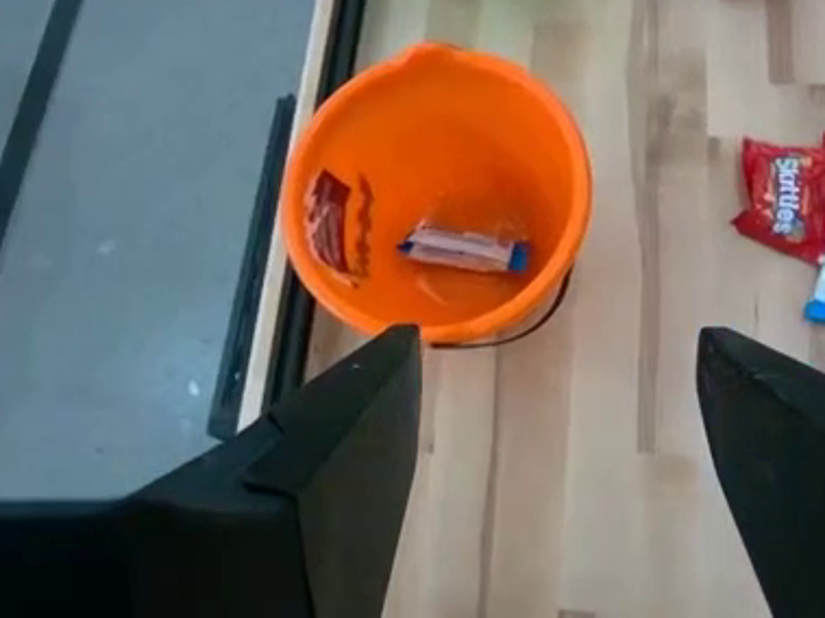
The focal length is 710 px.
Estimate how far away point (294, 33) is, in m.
1.61
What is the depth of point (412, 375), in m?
0.10
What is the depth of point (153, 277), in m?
1.47
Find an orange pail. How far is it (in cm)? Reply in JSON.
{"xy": [438, 192], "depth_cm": 49.7}
